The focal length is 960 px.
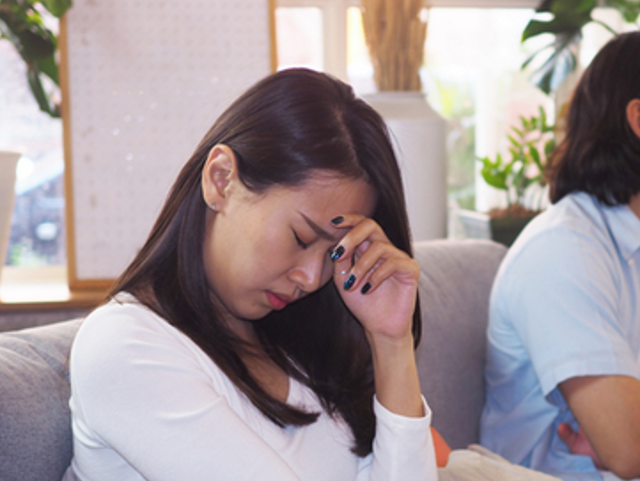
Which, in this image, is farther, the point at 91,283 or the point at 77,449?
the point at 91,283

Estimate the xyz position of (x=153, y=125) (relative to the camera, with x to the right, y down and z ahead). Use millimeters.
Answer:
(-442, -307, 2639)

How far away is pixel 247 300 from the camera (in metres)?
1.13

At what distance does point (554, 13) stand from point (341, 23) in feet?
2.18

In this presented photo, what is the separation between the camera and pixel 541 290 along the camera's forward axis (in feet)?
5.47

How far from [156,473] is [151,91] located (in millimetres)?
1840

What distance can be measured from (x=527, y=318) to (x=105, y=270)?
1.36 m

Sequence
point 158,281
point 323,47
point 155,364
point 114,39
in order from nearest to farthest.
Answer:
1. point 155,364
2. point 158,281
3. point 114,39
4. point 323,47

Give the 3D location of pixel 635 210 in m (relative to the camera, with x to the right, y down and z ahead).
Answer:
(0.63, -0.06, 1.88)

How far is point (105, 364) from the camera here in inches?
38.5

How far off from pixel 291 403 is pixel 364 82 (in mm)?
2033

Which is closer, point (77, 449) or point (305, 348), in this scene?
point (77, 449)

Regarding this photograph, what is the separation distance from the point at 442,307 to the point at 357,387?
670 mm

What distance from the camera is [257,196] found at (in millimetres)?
1086

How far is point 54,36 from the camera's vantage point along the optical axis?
261 centimetres

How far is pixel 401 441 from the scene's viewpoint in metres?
1.13

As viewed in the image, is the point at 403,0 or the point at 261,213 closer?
the point at 261,213

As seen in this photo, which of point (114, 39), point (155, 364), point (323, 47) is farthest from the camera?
point (323, 47)

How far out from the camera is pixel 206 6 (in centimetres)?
266

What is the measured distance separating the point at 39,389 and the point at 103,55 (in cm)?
165

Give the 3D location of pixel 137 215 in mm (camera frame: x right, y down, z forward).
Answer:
(-485, -65, 2638)

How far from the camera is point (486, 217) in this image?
2736 mm

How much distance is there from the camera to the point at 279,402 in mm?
1120
